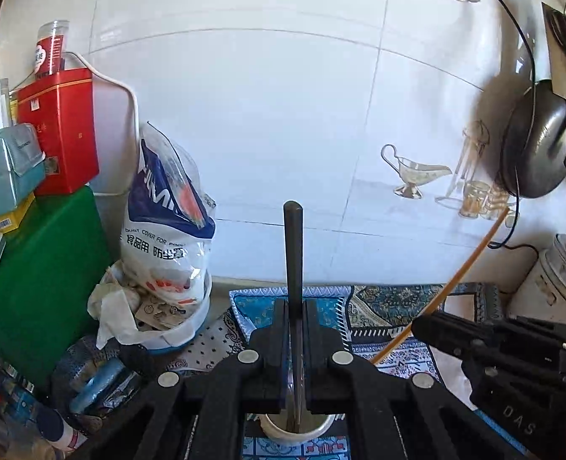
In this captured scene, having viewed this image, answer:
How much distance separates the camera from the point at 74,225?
28.9 centimetres

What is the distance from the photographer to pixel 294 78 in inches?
11.59

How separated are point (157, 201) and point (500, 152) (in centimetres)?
52.9

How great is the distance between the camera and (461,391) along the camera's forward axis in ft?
1.062

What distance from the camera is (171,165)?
0.868 feet

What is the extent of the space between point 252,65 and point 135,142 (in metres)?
0.203

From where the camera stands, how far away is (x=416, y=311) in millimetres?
492

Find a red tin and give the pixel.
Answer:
(61,131)

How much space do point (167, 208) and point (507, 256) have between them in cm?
68.5

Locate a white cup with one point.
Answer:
(296, 432)

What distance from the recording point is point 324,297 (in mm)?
481

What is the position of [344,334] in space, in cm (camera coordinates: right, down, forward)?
(11.3, 19.4, 44.5)

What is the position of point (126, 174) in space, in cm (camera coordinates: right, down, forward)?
(-25.7, -9.4, 36.3)

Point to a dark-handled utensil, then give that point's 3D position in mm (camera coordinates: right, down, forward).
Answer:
(293, 244), at (4, 6, 99)

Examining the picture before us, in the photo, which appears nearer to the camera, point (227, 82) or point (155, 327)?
point (227, 82)

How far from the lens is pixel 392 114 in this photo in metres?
0.312

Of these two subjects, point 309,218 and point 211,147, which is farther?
point 309,218

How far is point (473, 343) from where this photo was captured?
0.325 ft

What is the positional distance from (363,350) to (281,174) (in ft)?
1.100

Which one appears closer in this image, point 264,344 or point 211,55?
point 264,344
